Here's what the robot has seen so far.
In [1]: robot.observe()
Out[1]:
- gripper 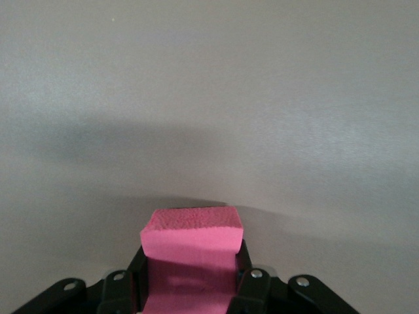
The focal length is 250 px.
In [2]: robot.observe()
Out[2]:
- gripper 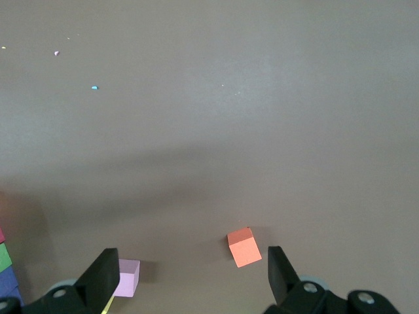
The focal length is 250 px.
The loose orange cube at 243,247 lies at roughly 22.8 inches from the camera.
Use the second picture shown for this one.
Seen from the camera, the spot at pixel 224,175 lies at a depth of 23.9 inches.
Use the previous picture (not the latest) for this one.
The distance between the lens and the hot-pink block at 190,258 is 5.2 inches.
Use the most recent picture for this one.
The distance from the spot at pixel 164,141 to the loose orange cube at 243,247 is 12.1 inches.
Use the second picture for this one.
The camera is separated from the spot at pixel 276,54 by 22.3 inches.
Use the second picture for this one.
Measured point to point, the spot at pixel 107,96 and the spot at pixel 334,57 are 20.5 inches apart.
